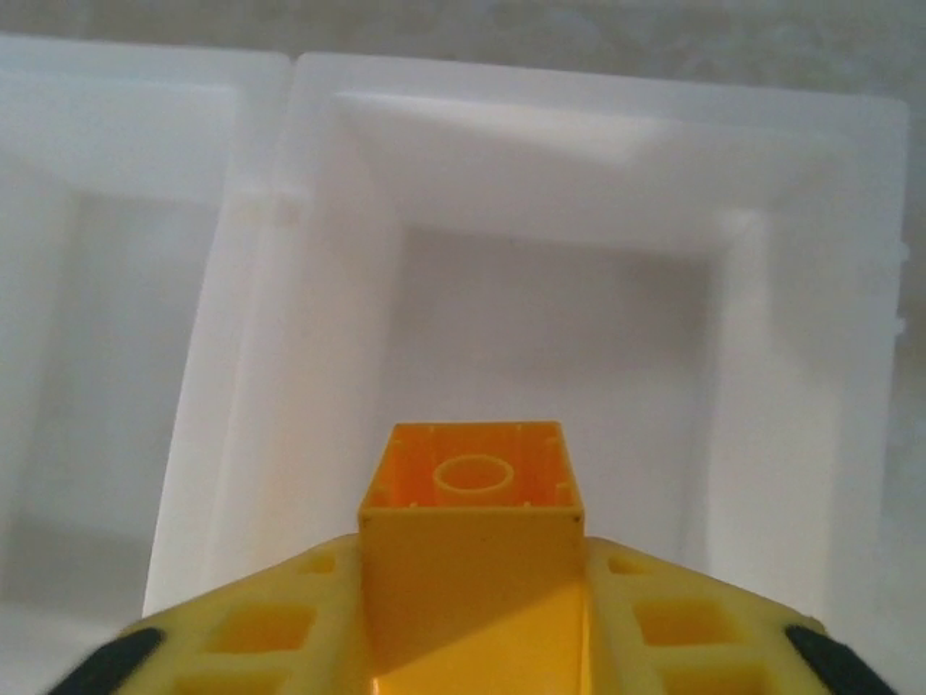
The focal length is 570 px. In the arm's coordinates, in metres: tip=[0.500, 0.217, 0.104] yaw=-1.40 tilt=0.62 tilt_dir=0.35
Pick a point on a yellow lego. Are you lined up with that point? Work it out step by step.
Yellow lego: pixel (470, 587)
Where the gripper would land if lowered vertically: (467, 568)
Gap right in the picture ~ 0.002 m
Gap up in the picture ~ 0.000 m
Picture right, in the arm's axes = (cos(yaw), sin(yaw)) = (cos(-1.40), sin(-1.40)) = (0.170, -0.985)
Picture up, in the arm's axes = (-sin(yaw), cos(yaw)) = (0.985, 0.170)
Move = gap right * picture right + gap up * picture up = 0.002 * (0.170, -0.985) + 0.000 * (0.985, 0.170) = (0.000, -0.002) m
Target = tip + move = (0.500, 0.217) + (0.000, -0.002) = (0.500, 0.215) m
Length of the move = sqrt(0.000**2 + (-0.002)**2) = 0.002 m
Lined up (within 0.02 m)? 0.002 < 0.02, so yes
